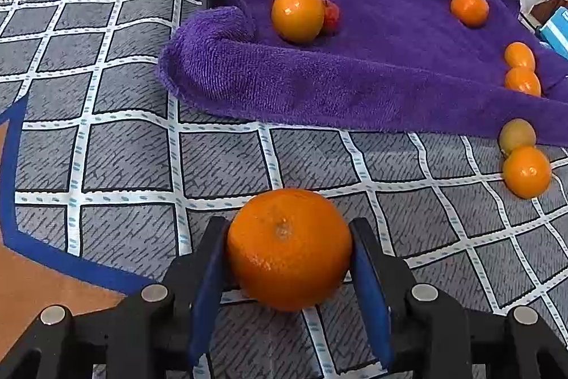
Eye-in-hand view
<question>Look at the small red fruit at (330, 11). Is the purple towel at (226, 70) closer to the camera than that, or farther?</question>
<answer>closer</answer>
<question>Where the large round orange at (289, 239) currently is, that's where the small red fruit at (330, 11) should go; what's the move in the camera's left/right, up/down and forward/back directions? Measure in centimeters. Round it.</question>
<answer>3 to the left, 11 down, 12 back</answer>
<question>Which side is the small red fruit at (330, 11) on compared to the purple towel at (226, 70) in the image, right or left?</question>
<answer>right</answer>
